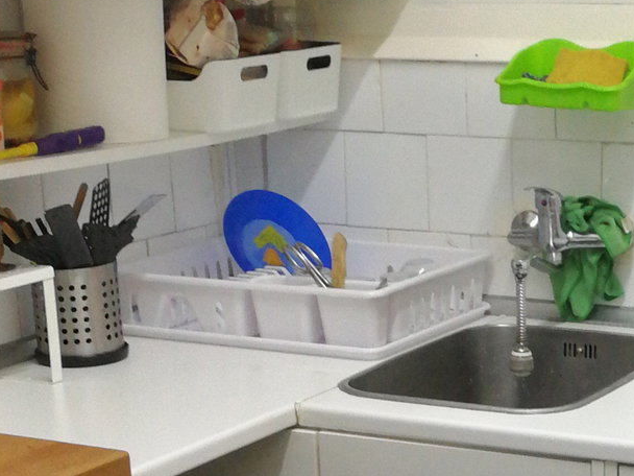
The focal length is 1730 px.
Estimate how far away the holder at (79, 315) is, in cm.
245.3
